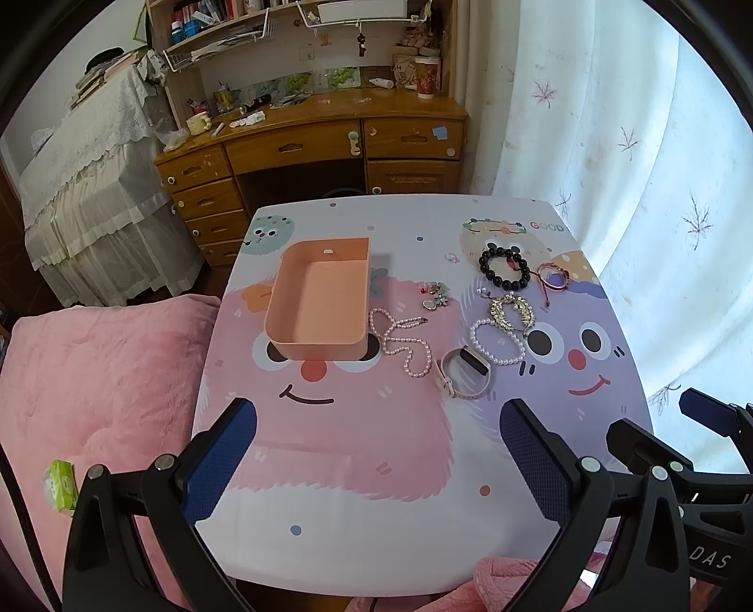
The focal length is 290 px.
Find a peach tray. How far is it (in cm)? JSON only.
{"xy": [317, 313], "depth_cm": 40.1}
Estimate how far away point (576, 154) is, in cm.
38.8
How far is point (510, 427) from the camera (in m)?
0.10
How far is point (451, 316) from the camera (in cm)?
38.8
